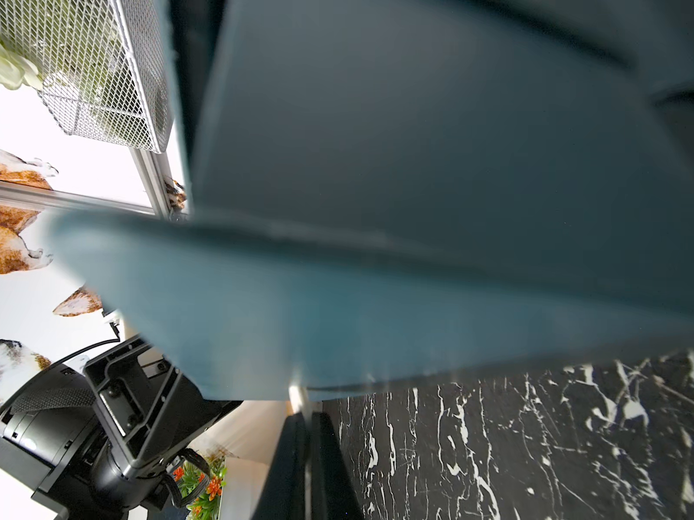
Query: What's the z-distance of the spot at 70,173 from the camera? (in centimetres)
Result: The camera is separated from the spot at 70,173 by 55 centimetres.
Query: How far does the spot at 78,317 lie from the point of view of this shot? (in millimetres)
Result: The camera sees the spot at 78,317 at a depth of 570 millimetres.
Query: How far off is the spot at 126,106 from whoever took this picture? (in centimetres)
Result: The spot at 126,106 lies at roughly 28 centimetres from the camera.
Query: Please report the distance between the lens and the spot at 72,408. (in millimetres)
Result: In camera coordinates, the spot at 72,408 has a depth of 212 millimetres.
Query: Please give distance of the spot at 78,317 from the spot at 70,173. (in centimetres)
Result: Straight-line distance, the spot at 78,317 to the spot at 70,173: 30 centimetres.
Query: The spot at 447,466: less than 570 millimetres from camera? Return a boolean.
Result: true
